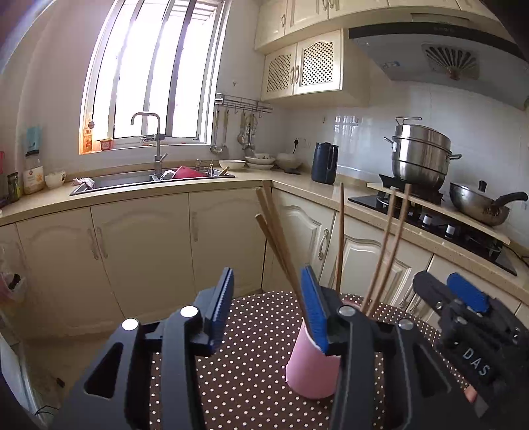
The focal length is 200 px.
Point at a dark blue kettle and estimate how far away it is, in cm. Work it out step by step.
Location: (325, 162)
Edges: (312, 161), (337, 164)
Span in pixels = sqrt((337 - 312)**2 + (164 - 161)**2) = 25 px
True span ~ 14.2 cm
Depth = focal length * true span / span in pixels = 200 * 14.2 / 25 = 113.6 cm
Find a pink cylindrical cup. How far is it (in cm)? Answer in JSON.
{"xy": [312, 367], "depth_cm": 15.9}
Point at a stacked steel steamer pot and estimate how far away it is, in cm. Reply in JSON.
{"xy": [420, 155], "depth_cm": 60.5}
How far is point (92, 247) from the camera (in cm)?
60.3
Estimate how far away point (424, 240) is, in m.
0.484
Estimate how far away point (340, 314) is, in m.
0.074
